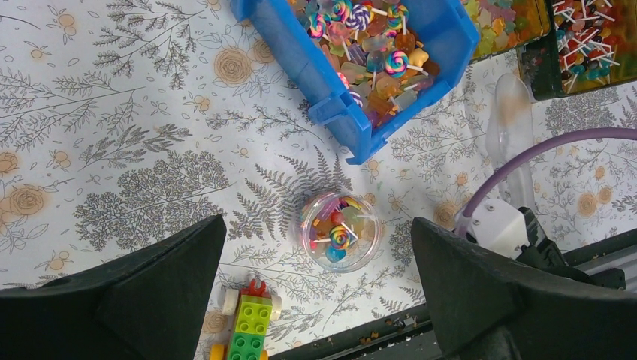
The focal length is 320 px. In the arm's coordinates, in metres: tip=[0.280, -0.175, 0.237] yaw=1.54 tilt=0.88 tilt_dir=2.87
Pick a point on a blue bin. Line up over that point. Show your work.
Blue bin: at (441, 24)
Spot straight below the gripper: (261, 194)
Gap right in the image ~ 0.164 m
Gap up in the image ~ 0.172 m
Image right, in the arm's axes = (cos(yaw), sin(yaw)) = (cos(1.54), sin(1.54)) = (0.031, 1.000)
Image up, in the arm's axes = (-sin(yaw), cos(yaw)) = (-1.000, 0.031)
Move = gap right * image right + gap up * image up = 0.164 * (0.031, 1.000) + 0.172 * (-1.000, 0.031) = (-0.167, 0.169) m
New position = tip + move = (0.280, -0.175) + (-0.167, 0.169) = (0.113, -0.006) m
Distance to move = sqrt((-0.167)**2 + 0.169**2) = 0.238 m
Lined up to begin with (within 0.02 m)? 0.238 >= 0.02, so no
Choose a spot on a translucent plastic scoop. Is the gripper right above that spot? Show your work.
Translucent plastic scoop: at (509, 130)
Spot straight below the gripper: (261, 194)
Gap right in the image ~ 0.344 m
Gap up in the image ~ 0.087 m
Image right, in the arm's axes = (cos(yaw), sin(yaw)) = (cos(1.54), sin(1.54)) = (0.031, 1.000)
Image up, in the arm's axes = (-sin(yaw), cos(yaw)) = (-1.000, 0.031)
Move = gap right * image right + gap up * image up = 0.344 * (0.031, 1.000) + 0.087 * (-1.000, 0.031) = (-0.076, 0.347) m
New position = tip + move = (0.280, -0.175) + (-0.076, 0.347) = (0.204, 0.172) m
Distance to move = sqrt((-0.076)**2 + 0.347**2) = 0.355 m
Lined up (within 0.02 m)? 0.355 >= 0.02, so no
